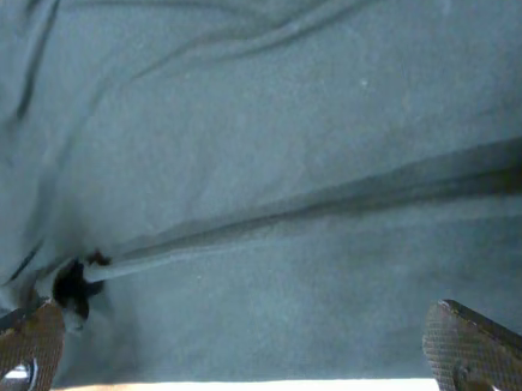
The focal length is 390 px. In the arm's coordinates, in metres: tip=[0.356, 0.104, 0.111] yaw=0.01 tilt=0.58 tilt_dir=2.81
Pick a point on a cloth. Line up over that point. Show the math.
Cloth: pixel (299, 146)
Where the gripper would land: (371, 197)
Error right in the image ≈ -0.040 m
Error up in the image ≈ 0.021 m
Image right, in the arm's axes = (cos(yaw), sin(yaw)) = (cos(0.01), sin(0.01)) = (1.000, 0.010)
Image up, in the arm's axes = (-sin(yaw), cos(yaw)) = (-0.010, 1.000)
Move = error right · image right + error up · image up = -0.040 · (1.000, 0.010) + 0.021 · (-0.010, 1.000) = (-0.040, 0.021) m
Goal = tip + move = (0.356, 0.104) + (-0.040, 0.021) = (0.316, 0.125) m
Distance to move = √((-0.040)² + 0.021²) = 0.045 m
Lined up to begin with (within 0.02 m)? 0.045 ≥ 0.02, so no
